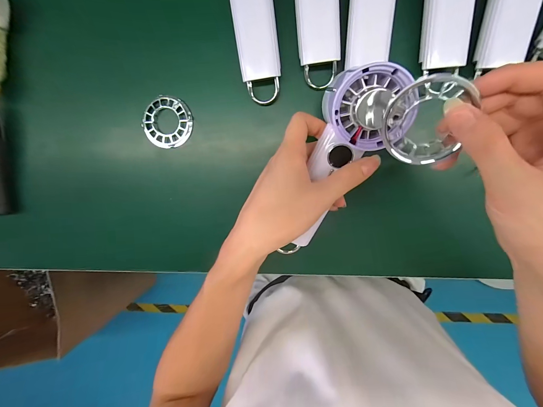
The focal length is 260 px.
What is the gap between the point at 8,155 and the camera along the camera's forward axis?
1.093 ft

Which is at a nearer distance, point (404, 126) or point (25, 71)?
point (404, 126)

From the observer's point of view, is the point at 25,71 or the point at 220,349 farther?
the point at 25,71

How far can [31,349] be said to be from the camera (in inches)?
38.70

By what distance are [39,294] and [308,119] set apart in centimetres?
129.8

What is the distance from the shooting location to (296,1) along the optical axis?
251 millimetres

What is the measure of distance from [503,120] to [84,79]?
1.722ft

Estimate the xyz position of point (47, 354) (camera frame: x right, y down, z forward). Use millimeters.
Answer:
(-903, 608, 1042)

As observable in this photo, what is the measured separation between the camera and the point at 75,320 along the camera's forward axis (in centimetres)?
72.4

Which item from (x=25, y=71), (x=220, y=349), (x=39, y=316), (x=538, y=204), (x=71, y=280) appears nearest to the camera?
(x=538, y=204)

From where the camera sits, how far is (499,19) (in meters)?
0.23

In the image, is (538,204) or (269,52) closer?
(538,204)

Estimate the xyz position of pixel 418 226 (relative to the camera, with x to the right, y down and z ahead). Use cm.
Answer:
(18.5, 2.9, 32.6)

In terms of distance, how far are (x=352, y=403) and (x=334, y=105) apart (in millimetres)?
218

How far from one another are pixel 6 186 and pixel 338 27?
1.444 feet

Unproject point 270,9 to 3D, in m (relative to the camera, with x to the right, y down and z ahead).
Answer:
(-0.001, -0.190, 0.253)

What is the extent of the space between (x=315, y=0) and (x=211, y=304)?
0.989 feet

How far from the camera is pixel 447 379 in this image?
0.20 m

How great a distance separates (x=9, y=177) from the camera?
335 millimetres

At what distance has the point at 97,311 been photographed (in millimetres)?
819

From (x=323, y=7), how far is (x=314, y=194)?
0.18 meters

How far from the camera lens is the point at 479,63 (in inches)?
9.85

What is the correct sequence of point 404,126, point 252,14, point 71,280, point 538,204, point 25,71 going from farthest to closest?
point 71,280
point 25,71
point 252,14
point 404,126
point 538,204
